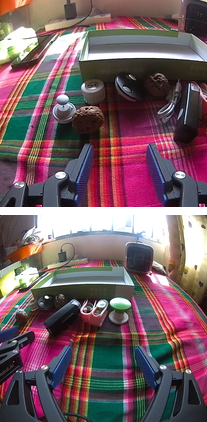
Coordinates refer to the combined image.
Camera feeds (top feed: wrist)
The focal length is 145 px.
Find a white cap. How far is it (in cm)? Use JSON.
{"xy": [93, 91], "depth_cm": 15.6}
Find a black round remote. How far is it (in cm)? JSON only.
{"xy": [128, 88], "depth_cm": 16.1}
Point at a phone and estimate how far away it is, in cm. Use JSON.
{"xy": [34, 51], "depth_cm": 28.9}
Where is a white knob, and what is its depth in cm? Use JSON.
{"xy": [63, 109], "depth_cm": 13.8}
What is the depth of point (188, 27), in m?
0.333
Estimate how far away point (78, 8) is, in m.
0.497
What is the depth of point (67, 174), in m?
0.075
